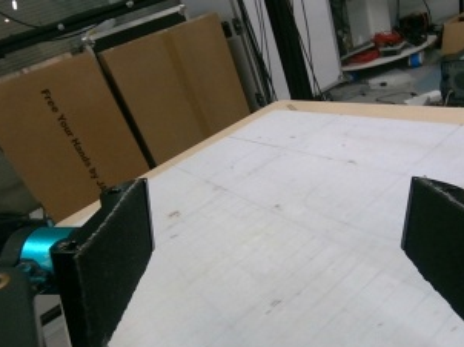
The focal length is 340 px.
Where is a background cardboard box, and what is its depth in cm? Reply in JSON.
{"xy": [46, 111], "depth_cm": 175.2}
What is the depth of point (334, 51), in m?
2.445
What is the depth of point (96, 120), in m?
1.877
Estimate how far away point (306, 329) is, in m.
0.248
